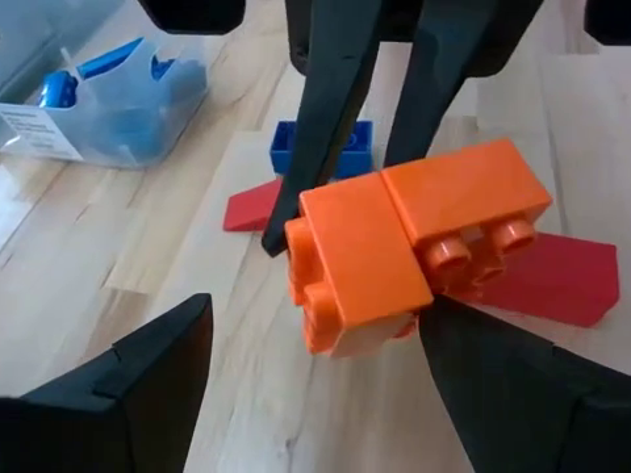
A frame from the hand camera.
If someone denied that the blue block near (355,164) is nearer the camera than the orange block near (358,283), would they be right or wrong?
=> right
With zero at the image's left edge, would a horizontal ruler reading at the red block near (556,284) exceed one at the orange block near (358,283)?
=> yes
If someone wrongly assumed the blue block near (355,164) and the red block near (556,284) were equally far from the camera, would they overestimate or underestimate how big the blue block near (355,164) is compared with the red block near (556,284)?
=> underestimate
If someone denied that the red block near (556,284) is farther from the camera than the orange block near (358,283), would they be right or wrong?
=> wrong
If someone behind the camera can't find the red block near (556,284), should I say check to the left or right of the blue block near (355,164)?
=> right
